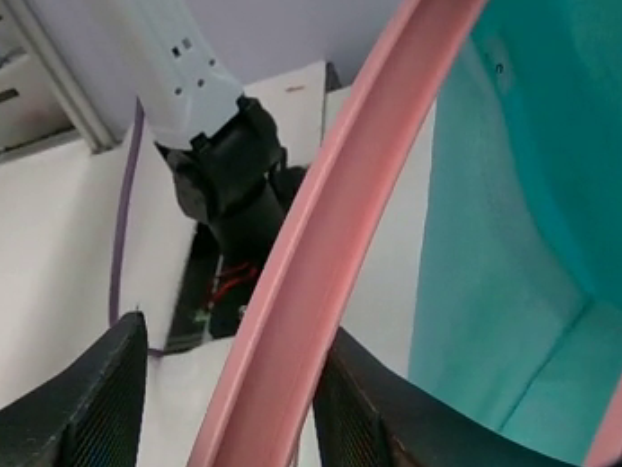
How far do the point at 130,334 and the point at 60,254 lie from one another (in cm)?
67.4

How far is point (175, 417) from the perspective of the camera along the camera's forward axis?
52.8 cm

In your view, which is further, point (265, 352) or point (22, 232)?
point (22, 232)

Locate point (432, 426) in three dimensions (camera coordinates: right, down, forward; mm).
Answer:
(15, 24, 90)

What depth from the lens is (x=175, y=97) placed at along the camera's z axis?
1.603 ft

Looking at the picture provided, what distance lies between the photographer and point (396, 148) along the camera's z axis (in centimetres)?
14.2

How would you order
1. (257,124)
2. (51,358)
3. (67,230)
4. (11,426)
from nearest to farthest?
(11,426)
(257,124)
(51,358)
(67,230)

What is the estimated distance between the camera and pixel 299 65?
845 mm

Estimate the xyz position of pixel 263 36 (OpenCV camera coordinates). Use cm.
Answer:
(-5.7, -22.9, 81.9)

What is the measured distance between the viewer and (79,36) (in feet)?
2.683

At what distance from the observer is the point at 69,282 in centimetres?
70.8

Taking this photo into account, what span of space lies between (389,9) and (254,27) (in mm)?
153

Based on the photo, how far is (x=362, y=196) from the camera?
0.135 meters

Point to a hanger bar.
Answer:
[365,160]

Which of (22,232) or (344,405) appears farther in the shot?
(22,232)

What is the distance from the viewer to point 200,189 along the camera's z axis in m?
0.542

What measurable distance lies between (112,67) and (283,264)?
0.790 metres

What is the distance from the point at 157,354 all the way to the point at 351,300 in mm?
170
